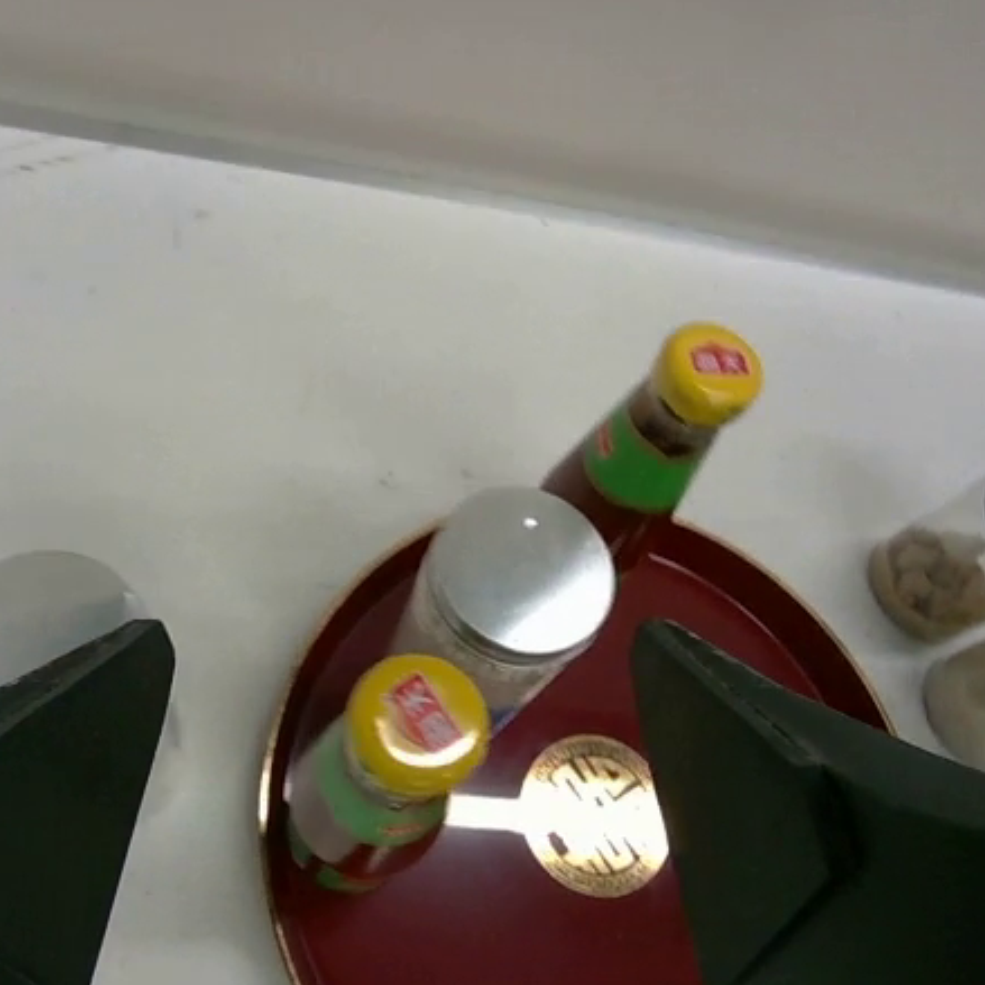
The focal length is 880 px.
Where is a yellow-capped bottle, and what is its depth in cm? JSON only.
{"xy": [629, 474], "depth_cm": 30.4}
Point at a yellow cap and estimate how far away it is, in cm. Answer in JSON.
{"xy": [420, 723], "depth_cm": 20.4}
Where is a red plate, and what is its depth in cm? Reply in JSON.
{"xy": [474, 963], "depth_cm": 35.9}
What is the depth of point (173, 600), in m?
0.40
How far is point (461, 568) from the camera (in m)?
0.27
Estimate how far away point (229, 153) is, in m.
0.54
